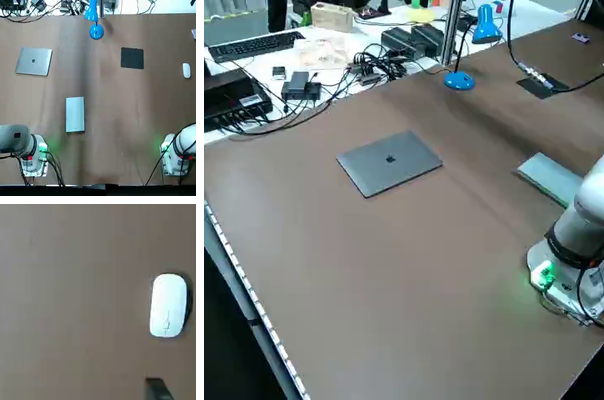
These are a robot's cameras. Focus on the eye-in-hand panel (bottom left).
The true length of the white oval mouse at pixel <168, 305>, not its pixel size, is 11.2 centimetres.
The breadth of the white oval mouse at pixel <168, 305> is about 5.8 centimetres.
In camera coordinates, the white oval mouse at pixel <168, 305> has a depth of 57.0 centimetres.
